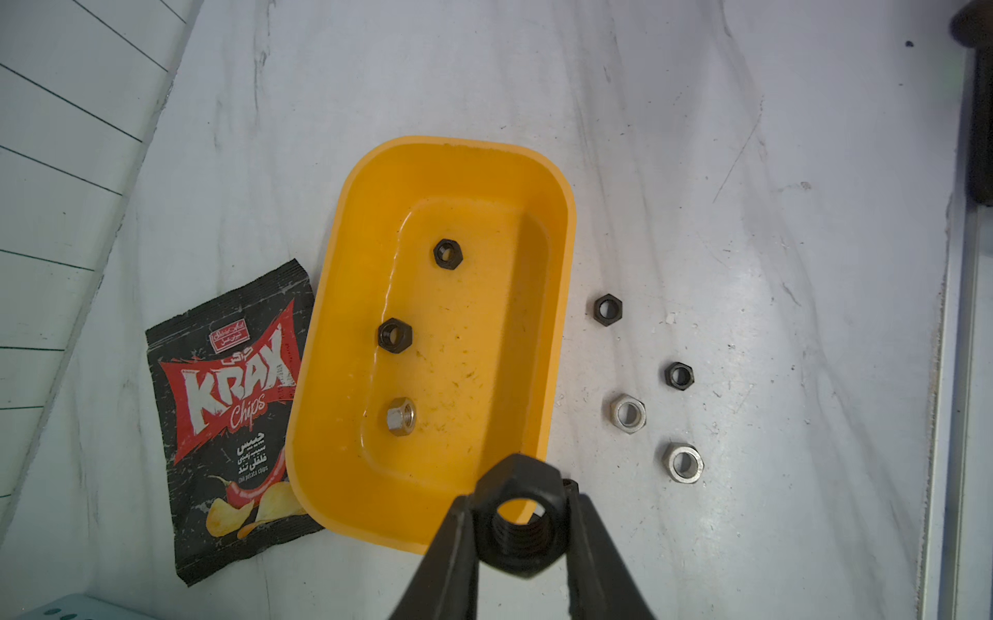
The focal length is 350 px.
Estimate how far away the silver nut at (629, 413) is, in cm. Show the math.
True size ≈ 2.7 cm
Opposite edges: (610, 404), (645, 422)
Size in the image = sqrt((645 - 610)^2 + (422 - 404)^2) = 39 px
Depth = focal length * true size / size in the image = 350 * 2.7 / 39 = 24.2 cm
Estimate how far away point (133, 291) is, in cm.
30.6
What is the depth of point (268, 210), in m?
0.30
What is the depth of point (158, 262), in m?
0.31
